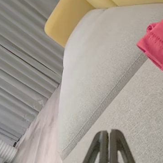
In camera coordinates, pixel (135, 121) has a depth of 277mm.
In terms of distance to the camera, between pixel (113, 114) and pixel (130, 63) the larger belongs to pixel (130, 63).
Relative to the camera, pixel (101, 94) sits at a depth of 597mm.
Of pixel (62, 141) and pixel (40, 16), the one sitting further away is pixel (40, 16).
Pixel (131, 44) sits 598mm from the camera.
Pixel (113, 114) lies at a distance from pixel (101, 94) of about 235mm.
